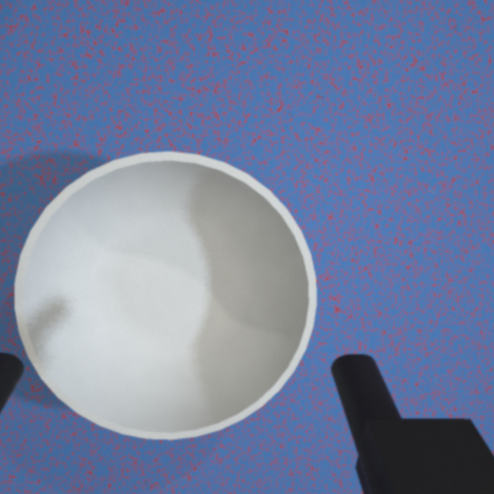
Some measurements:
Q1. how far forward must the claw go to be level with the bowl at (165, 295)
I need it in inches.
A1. Around 2.7 inches

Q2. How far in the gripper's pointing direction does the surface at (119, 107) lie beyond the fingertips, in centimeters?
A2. Around 9.3 centimeters

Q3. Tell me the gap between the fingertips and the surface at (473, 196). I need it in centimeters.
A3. Around 15.9 centimeters

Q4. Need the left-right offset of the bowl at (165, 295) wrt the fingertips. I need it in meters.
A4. 0.013 meters left

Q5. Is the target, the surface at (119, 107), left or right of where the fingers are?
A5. Left

